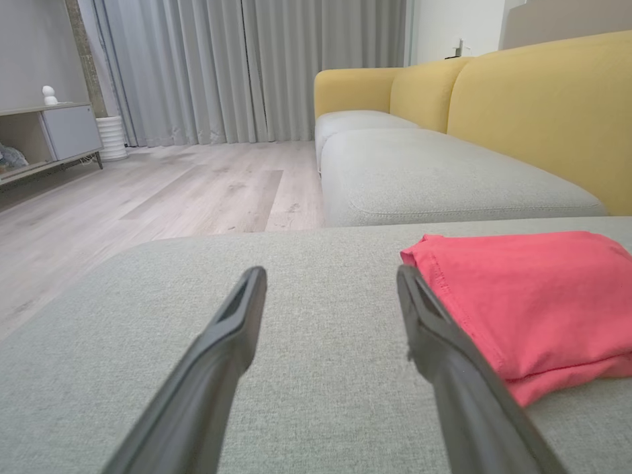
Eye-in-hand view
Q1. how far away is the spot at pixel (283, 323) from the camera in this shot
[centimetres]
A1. approximately 26.3 cm

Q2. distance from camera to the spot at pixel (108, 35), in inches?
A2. approximately 127.0 in

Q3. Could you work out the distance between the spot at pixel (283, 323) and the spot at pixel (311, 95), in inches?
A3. approximately 140.3 in

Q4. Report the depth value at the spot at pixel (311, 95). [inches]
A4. approximately 136.8 in

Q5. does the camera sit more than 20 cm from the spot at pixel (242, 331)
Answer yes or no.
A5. no

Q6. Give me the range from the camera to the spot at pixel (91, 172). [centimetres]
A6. approximately 257.9 cm

